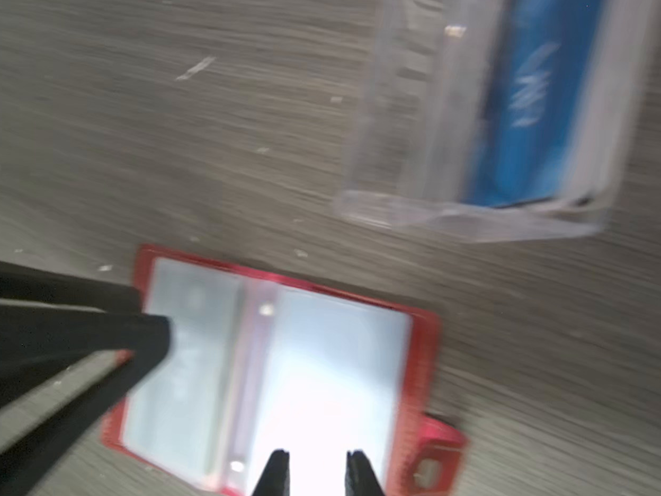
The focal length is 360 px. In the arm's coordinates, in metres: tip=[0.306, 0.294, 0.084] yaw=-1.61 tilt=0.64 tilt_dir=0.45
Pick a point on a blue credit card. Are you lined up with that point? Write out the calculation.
Blue credit card: at (532, 103)
Going straight down, the gripper lands at: (364, 403)
Gap right in the image ≈ 0.058 m
Gap up in the image ≈ 0.092 m
Image right, in the arm's axes = (cos(yaw), sin(yaw)) = (cos(-1.61), sin(-1.61)) = (-0.039, -0.999)
Image up, in the arm's axes = (-sin(yaw), cos(yaw)) = (0.999, -0.039)
Move = gap right · image right + gap up · image up = 0.058 · (-0.039, -0.999) + 0.092 · (0.999, -0.039) = (0.090, -0.062) m
Target = tip + move = (0.306, 0.294) + (0.090, -0.062) = (0.396, 0.232) m
Length of the move = √(0.090² + (-0.062)²) = 0.109 m
Lined up (within 0.02 m)? 0.109 ≥ 0.02, so no
